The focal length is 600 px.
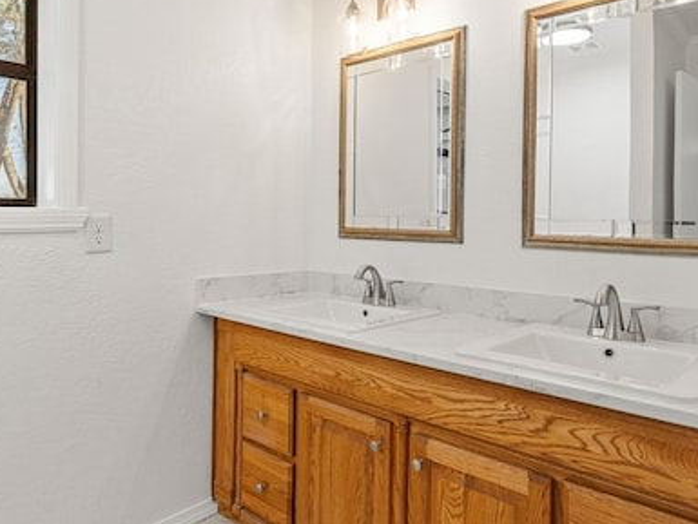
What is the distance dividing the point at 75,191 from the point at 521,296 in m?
1.54

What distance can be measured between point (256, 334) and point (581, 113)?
1.37 metres

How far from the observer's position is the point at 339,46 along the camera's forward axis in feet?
8.64

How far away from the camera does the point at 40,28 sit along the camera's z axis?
204cm

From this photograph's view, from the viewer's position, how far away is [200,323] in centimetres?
245

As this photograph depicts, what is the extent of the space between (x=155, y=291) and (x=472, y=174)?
125 cm

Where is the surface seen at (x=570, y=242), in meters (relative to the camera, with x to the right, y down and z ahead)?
(0.73, -0.07, 1.91)

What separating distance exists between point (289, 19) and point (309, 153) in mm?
615

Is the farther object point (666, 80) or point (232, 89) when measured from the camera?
point (232, 89)

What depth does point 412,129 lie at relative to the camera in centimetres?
237

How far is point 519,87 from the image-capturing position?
2.00 meters

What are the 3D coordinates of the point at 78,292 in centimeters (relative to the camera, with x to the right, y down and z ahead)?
(-90, 10, 209)

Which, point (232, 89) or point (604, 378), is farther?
point (232, 89)

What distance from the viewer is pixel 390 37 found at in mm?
2396

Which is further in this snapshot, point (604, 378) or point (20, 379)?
point (20, 379)

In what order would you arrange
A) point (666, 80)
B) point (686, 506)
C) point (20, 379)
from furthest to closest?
1. point (20, 379)
2. point (666, 80)
3. point (686, 506)

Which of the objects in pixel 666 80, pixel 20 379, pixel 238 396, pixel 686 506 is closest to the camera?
pixel 686 506

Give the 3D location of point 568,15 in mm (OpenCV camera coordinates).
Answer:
(726, -814, 1863)

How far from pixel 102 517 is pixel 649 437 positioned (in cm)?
182

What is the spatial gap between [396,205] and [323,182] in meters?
0.46

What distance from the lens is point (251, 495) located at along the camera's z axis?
2.28 metres

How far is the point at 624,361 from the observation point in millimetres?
1673

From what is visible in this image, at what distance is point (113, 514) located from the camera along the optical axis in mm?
2232
